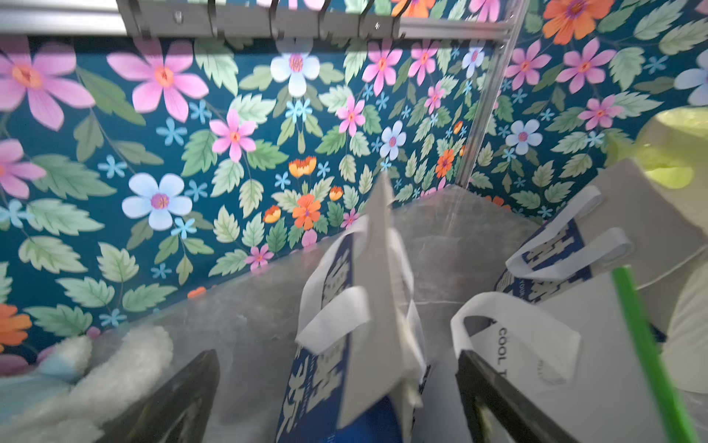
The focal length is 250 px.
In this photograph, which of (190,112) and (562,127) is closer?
(190,112)

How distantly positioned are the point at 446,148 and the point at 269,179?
541 millimetres

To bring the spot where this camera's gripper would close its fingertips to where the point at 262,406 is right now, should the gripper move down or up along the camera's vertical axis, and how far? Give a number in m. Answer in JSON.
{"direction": "down", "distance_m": 0.178}

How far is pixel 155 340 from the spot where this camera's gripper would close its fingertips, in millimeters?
339

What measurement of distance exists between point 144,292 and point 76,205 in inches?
6.44

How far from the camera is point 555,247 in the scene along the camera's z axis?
31.3 cm

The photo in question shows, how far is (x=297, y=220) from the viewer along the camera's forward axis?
21.19 inches

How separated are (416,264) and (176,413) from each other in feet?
1.746

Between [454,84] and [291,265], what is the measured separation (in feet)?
1.906

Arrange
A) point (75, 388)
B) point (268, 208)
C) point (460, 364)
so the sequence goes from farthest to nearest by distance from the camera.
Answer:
point (268, 208) > point (75, 388) > point (460, 364)

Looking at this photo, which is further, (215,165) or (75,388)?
(215,165)

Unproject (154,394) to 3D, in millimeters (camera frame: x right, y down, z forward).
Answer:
(-48, 41, 63)

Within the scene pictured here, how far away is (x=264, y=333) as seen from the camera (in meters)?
0.413

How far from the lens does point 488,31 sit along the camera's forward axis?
1.894 ft

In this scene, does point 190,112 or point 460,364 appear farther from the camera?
point 190,112

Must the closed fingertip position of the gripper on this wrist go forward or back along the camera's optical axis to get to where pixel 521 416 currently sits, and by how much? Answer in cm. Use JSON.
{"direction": "back", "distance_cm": 3.1}

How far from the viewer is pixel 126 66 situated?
29.0 cm

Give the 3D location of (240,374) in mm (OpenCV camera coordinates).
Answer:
(-147, 206, 360)

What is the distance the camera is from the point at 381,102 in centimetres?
52.5

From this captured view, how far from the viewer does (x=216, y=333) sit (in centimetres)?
41.0

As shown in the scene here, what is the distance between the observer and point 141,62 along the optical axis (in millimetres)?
296

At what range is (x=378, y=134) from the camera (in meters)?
0.559

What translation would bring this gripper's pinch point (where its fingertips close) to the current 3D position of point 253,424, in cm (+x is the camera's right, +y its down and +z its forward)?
(-11.2, 18.9, 22.0)

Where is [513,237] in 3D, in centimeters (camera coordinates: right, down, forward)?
(44.2, 3.3, 63.5)

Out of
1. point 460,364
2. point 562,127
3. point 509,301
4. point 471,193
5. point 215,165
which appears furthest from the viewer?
point 471,193

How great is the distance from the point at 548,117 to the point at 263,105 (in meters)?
0.697

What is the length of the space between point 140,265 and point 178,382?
17.03 inches
